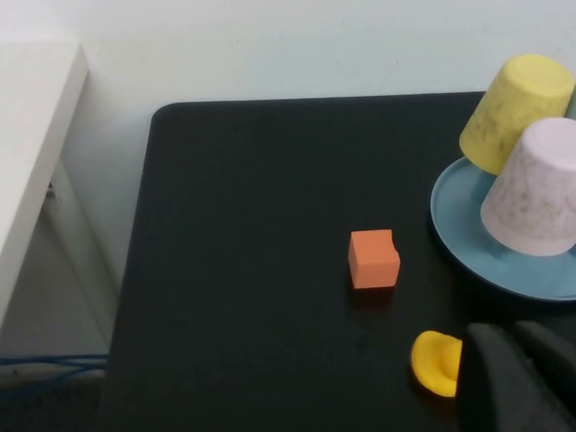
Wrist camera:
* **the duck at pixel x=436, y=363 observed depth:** 47 cm
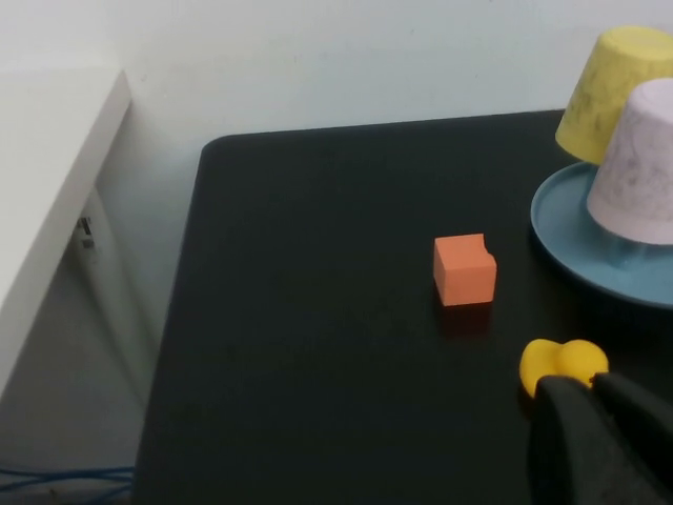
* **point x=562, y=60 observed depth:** 76 cm
